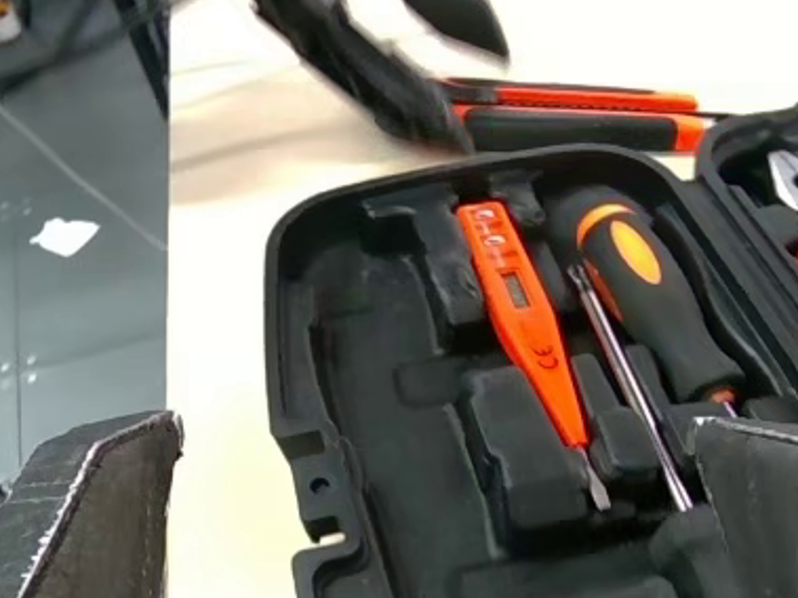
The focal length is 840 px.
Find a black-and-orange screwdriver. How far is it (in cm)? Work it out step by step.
Location: (636, 276)
Edges: (620, 319), (682, 271)
Size in the image = sqrt((682 - 620)**2 + (319 - 271)**2) = 78 px
Actual size ~ 2.3 cm
Depth = focal length * actual size / size in the image = 840 * 2.3 / 78 = 24.8 cm
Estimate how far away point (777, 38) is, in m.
0.374
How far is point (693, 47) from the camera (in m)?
0.377
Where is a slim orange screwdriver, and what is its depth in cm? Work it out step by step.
Location: (521, 312)
Edges: (516, 365), (563, 345)
Size in the image = sqrt((563 - 516)**2 + (365 - 345)**2) = 51 px
Actual size ~ 1.5 cm
Depth = focal length * actual size / size in the image = 840 * 1.5 / 51 = 24.7 cm
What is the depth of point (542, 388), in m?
0.234
